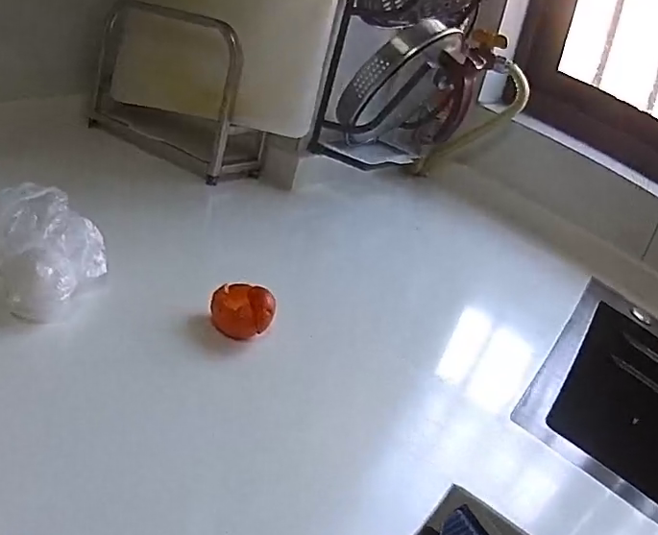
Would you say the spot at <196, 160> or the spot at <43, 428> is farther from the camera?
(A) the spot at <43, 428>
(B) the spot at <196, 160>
B
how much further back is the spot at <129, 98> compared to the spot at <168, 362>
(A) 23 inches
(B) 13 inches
B
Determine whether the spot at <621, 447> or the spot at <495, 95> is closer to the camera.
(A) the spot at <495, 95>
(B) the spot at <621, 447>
B
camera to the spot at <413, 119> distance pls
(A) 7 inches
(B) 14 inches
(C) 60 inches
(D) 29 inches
D
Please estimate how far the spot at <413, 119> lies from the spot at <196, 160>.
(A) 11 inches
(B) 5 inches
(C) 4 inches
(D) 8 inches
A
